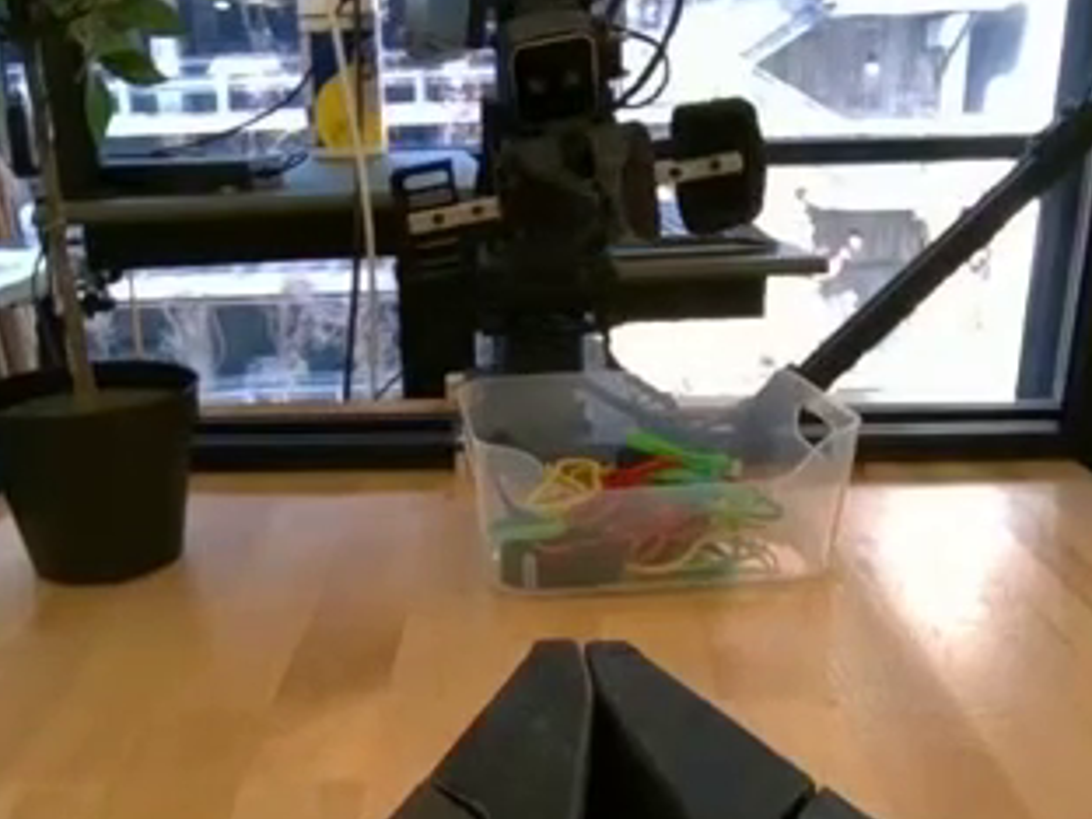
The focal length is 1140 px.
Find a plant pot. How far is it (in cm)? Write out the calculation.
Pixel: (89, 460)
Opposite edges: (5, 486), (185, 462)
Apparent size = sqrt((185 - 5)^2 + (486 - 462)^2) = 182 px
True size ≈ 9.2 cm
Distance = focal length * true size / apparent size = 1140 * 9.2 / 182 = 57.6 cm
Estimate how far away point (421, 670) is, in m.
0.510
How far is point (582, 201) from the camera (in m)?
0.544
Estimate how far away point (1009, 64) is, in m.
3.031
